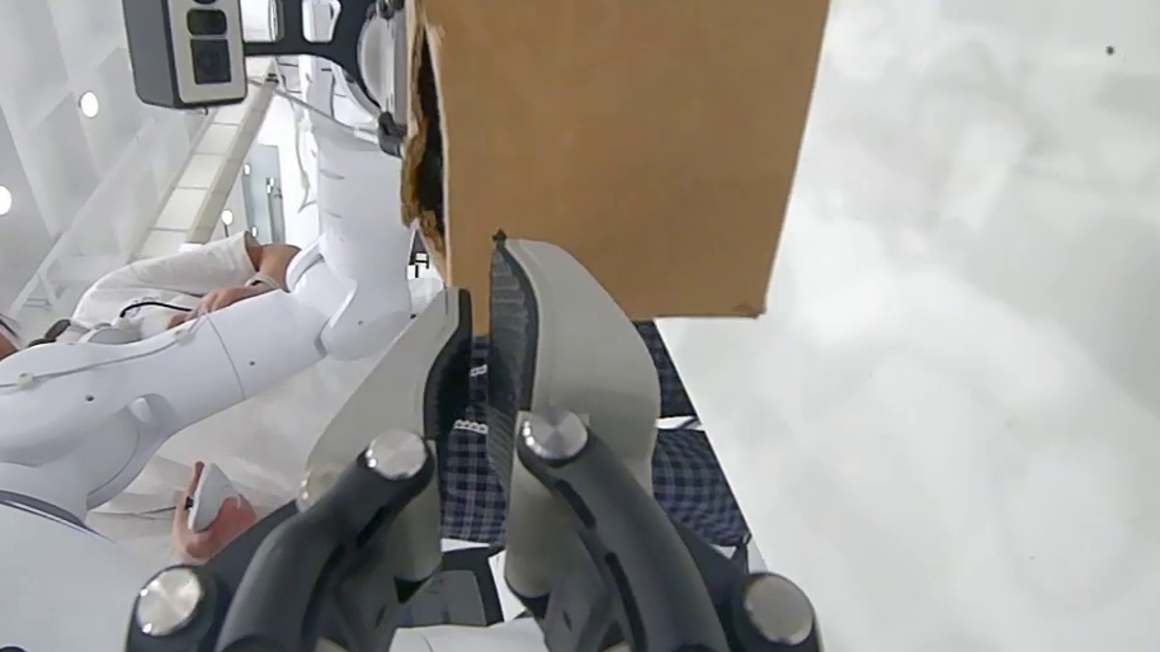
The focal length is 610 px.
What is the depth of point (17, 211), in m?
4.344
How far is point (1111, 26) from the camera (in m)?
0.185
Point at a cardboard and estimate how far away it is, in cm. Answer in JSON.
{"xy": [621, 104], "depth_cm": 12.1}
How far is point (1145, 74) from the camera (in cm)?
17.5
